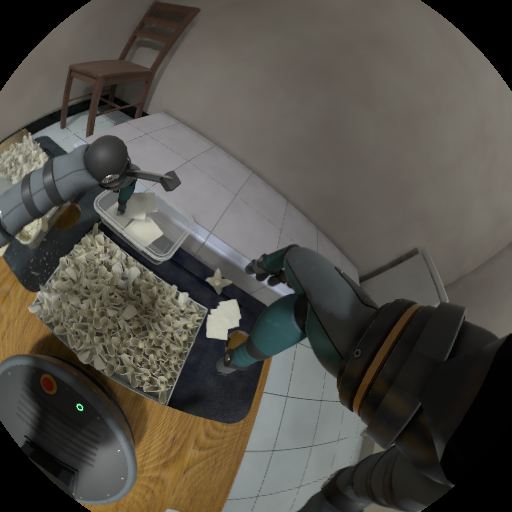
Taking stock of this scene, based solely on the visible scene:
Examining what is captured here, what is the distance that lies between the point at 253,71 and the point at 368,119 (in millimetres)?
695

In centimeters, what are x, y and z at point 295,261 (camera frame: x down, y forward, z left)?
(0.4, 11.9, -2.6)

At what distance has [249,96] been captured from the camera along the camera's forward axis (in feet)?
2.522

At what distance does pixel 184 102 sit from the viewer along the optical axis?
830mm

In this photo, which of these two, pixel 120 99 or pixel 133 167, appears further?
pixel 120 99

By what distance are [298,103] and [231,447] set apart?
66.09 inches

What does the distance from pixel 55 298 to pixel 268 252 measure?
0.804m

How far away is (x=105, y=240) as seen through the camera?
0.343 metres

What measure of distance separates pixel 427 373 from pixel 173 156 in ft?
3.324

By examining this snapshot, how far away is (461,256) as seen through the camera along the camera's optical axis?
999mm

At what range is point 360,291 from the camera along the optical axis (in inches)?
3.38

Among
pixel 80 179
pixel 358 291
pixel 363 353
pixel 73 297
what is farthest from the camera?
pixel 73 297

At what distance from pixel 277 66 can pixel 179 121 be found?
726mm

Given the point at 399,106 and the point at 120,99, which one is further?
the point at 120,99

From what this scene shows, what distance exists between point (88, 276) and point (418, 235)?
1.878 m

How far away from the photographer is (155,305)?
34.9 cm

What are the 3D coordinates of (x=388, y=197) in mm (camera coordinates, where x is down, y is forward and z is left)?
(-400, 980, -905)

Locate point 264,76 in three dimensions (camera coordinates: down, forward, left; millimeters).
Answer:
(-986, 661, -47)

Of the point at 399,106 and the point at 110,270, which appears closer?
the point at 110,270

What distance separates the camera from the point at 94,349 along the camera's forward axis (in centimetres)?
22.8

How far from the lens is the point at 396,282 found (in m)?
1.174

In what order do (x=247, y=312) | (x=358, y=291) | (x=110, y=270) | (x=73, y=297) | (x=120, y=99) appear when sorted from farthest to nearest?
(x=120, y=99)
(x=247, y=312)
(x=110, y=270)
(x=73, y=297)
(x=358, y=291)

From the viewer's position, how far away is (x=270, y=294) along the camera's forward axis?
2.676 feet
